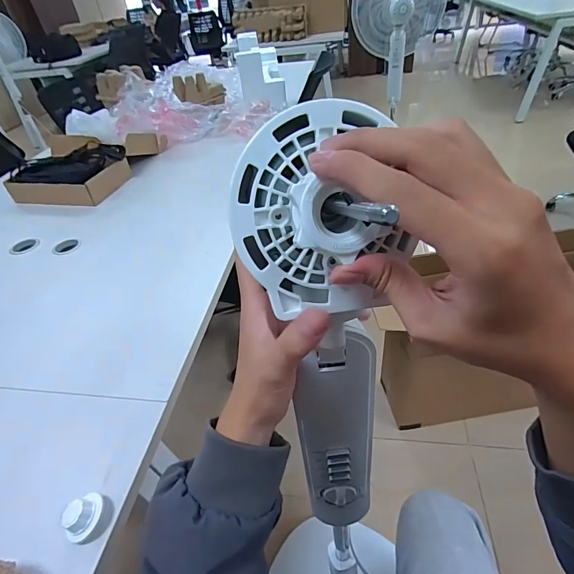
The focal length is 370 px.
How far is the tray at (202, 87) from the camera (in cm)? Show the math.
Edges: (173, 89), (225, 89)
Actual span ≈ 21.3 cm
Span in pixels = 225 - 173 = 52 px
Depth = focal length × actual span / span in pixels = 370 × 21.3 / 52 = 151.6 cm
